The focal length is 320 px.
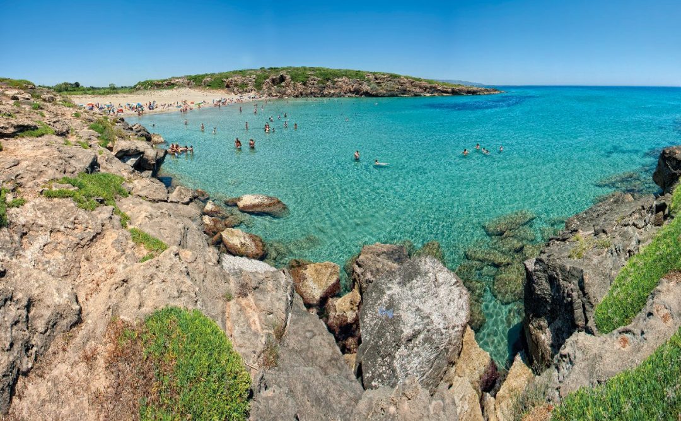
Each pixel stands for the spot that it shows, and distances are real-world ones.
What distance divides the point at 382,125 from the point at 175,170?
3747 centimetres

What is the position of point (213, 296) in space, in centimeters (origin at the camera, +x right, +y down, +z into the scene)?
(-385, 262, 962)

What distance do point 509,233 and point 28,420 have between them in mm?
21165

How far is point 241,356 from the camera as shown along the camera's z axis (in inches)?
309

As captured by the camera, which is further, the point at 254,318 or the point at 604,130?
the point at 604,130

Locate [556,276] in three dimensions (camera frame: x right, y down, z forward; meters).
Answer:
(7.23, 2.19, 10.61)

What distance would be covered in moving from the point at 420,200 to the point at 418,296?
45.3ft

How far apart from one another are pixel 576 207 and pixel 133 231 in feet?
86.4

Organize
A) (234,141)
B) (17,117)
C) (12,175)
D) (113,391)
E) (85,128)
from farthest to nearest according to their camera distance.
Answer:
1. (234,141)
2. (85,128)
3. (17,117)
4. (12,175)
5. (113,391)

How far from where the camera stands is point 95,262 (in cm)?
1005

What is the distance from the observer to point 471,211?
22703 millimetres

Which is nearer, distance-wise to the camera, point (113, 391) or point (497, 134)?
point (113, 391)

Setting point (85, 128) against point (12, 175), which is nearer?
point (12, 175)

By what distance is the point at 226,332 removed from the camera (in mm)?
8523

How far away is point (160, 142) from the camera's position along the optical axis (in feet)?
145

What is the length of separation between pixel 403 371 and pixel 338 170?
78.0 feet

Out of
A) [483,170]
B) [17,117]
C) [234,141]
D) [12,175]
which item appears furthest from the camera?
[234,141]

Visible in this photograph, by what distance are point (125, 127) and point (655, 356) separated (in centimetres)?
4745

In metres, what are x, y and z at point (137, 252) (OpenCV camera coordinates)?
(-6.92, 1.44, 10.79)

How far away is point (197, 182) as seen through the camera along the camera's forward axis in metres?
29.3

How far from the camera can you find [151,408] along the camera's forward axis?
6188mm

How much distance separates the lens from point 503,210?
74.0 feet

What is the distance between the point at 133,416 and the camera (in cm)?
612
